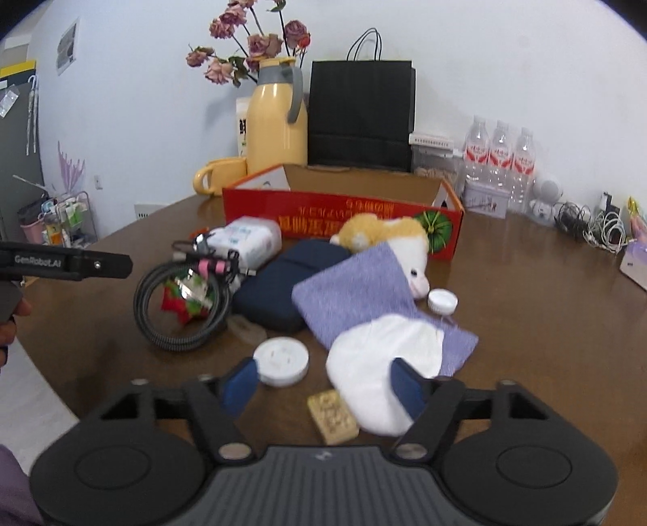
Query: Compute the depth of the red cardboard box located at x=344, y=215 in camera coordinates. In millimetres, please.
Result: 374 millimetres
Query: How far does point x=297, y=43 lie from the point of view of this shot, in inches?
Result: 20.2 inches
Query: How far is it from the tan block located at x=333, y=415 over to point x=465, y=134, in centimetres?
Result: 75.7 centimetres
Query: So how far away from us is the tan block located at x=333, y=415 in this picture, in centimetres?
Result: 17.0 centimetres
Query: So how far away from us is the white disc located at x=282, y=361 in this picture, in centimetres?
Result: 21.1 centimetres
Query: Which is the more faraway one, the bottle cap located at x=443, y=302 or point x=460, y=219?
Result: Point x=460, y=219
